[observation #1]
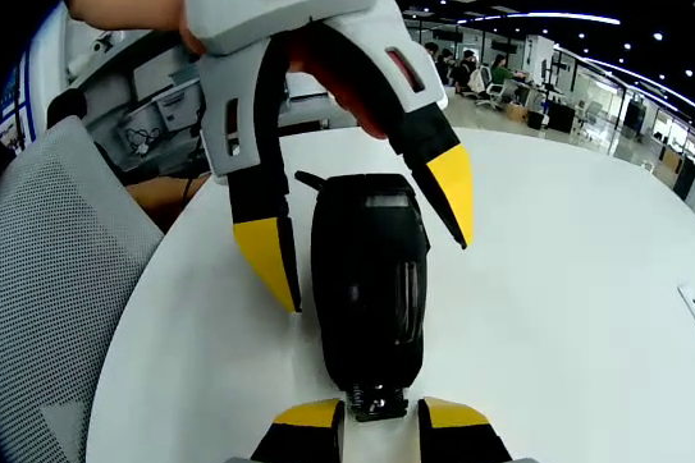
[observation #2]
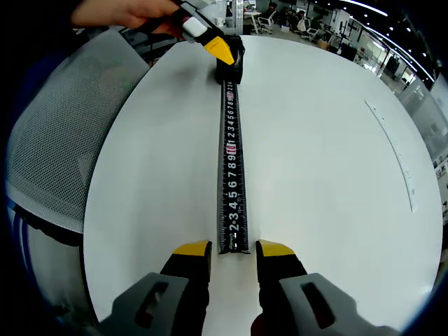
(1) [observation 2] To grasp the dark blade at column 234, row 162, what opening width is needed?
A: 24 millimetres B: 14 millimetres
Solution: A
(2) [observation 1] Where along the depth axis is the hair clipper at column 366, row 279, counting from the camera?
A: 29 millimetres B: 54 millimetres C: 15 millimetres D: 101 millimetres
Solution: D
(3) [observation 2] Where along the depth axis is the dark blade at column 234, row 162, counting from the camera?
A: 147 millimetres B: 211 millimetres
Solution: A
